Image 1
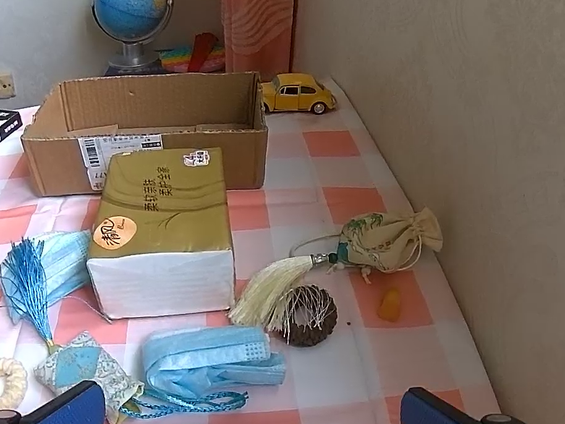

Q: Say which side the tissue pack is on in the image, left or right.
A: left
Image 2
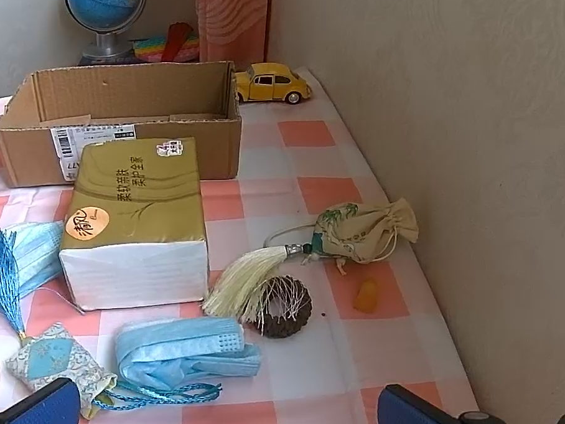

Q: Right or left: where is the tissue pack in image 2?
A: left
